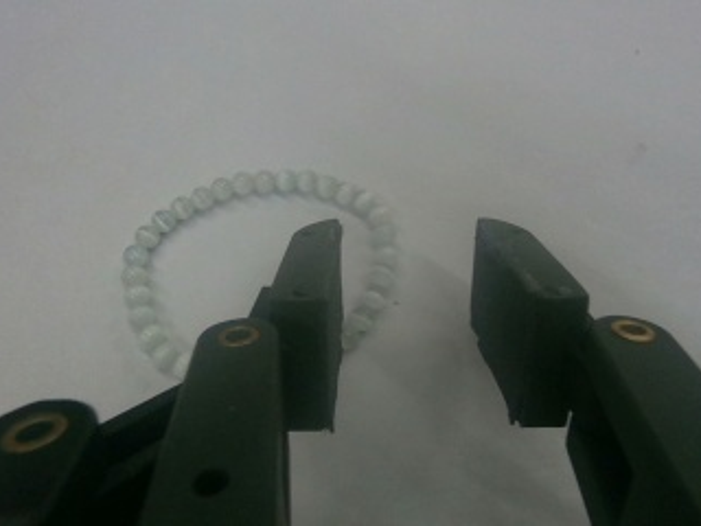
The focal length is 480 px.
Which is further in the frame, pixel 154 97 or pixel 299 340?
pixel 154 97

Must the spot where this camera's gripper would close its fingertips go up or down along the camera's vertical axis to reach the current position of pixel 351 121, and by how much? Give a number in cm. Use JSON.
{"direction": "up", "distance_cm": 4.8}

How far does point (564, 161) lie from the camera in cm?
13.0

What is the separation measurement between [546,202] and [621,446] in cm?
7.9

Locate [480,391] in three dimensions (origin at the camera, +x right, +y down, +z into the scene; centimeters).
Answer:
(3.0, 2.9, 10.7)

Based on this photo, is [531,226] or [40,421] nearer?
[40,421]

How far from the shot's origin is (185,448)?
0.053m

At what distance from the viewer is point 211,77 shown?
14.9cm

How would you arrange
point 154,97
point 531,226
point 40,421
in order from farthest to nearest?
point 154,97 > point 531,226 > point 40,421

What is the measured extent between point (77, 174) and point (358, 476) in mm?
111

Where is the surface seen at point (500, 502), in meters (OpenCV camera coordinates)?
(0.031, 0.050, 0.097)

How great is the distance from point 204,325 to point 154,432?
0.051 metres

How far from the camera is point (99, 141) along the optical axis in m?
0.141

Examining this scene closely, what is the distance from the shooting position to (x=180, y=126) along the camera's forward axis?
0.466 feet

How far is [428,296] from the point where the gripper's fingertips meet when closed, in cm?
0.7

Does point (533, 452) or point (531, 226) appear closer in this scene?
point (533, 452)

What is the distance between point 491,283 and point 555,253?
0.042 meters

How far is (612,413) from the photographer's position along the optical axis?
59 millimetres

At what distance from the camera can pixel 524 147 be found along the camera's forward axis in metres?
0.132

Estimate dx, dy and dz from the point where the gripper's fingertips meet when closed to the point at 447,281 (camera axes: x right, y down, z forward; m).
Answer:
(0.010, -0.002, 0.006)

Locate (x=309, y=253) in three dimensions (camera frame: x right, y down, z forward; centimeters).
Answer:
(-0.7, -0.2, 8.9)

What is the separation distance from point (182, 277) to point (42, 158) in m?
0.059

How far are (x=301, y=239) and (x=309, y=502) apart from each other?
5.5 cm

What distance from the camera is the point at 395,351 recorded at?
111 mm

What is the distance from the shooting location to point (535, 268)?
0.255 ft

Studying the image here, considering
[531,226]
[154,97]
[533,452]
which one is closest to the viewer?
[533,452]

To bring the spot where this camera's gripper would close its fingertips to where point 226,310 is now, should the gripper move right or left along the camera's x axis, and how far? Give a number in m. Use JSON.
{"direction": "left", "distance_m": 0.044}
